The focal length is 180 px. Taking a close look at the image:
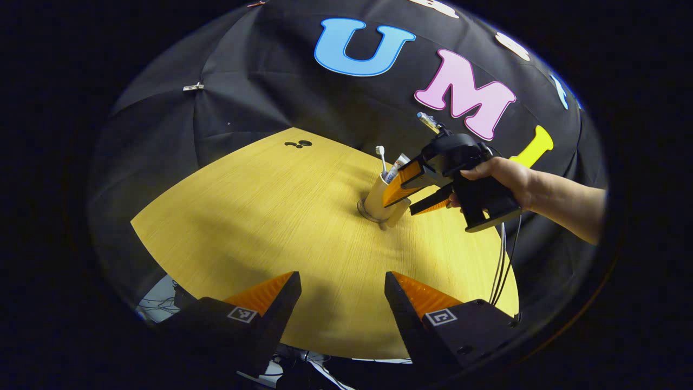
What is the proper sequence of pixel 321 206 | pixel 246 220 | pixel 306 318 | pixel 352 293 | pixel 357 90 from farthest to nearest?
pixel 357 90, pixel 321 206, pixel 246 220, pixel 352 293, pixel 306 318

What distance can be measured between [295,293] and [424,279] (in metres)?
0.288

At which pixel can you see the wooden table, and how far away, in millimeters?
(260, 216), 301 millimeters

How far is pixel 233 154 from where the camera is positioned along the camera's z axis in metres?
0.417

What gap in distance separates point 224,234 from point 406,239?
1.270 feet

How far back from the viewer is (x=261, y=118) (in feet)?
1.982

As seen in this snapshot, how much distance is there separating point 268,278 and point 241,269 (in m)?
0.044

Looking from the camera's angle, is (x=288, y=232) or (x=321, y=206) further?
(x=321, y=206)

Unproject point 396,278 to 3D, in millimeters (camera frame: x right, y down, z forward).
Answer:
(43, 77, 133)

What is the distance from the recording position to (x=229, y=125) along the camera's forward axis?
539 millimetres

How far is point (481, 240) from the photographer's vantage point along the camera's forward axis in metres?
0.482

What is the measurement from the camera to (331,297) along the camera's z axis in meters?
0.224

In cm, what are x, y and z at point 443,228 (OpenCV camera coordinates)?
(30.2, 10.1, 48.1)

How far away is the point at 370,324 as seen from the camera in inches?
7.82

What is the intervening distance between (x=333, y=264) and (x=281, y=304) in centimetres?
19.5

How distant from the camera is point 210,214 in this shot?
0.254 meters

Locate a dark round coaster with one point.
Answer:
[364,212]

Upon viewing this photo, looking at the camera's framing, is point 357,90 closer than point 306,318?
No

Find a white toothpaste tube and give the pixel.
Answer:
(397,164)

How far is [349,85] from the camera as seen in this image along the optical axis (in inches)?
19.71
